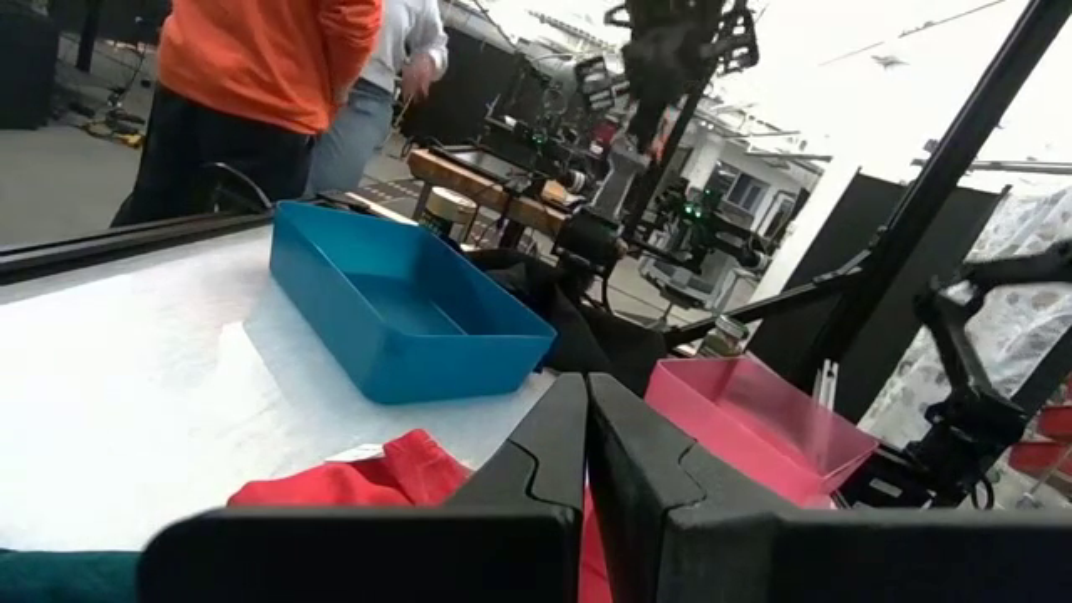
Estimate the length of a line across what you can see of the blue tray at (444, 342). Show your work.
Physical size ≈ 26.1 cm
Edges: (275, 217), (498, 393)
Apparent size = √((498 − 275)² + (393 − 217)²) = 284 px
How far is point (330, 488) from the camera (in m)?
0.282
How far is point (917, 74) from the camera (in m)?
3.428
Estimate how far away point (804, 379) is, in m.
0.756
